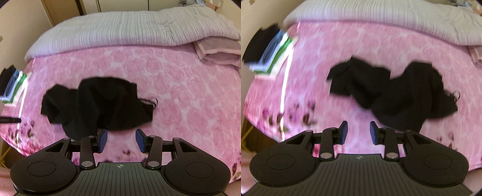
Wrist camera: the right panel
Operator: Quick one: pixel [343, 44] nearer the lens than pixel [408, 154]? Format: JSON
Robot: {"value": false}
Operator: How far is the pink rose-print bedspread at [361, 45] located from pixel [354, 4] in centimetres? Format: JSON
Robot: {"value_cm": 34.3}
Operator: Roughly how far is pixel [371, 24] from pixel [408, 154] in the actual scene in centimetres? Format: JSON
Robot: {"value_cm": 74.9}
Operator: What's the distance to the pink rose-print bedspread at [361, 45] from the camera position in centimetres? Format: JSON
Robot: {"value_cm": 54.1}
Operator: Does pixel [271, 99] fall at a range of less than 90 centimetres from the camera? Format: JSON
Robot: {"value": true}
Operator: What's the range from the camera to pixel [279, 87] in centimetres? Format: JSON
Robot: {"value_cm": 45.3}
